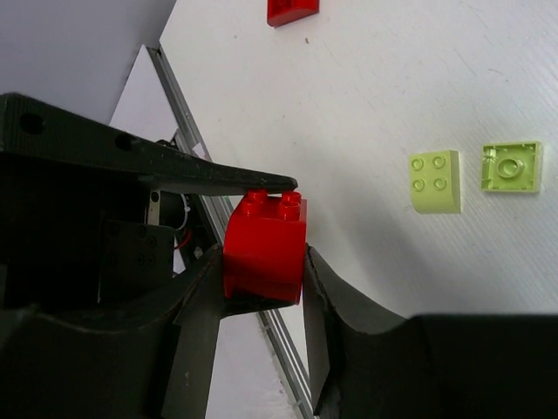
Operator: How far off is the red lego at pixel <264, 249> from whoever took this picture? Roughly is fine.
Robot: 13 centimeters
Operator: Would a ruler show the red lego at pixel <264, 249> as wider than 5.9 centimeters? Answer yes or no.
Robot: No
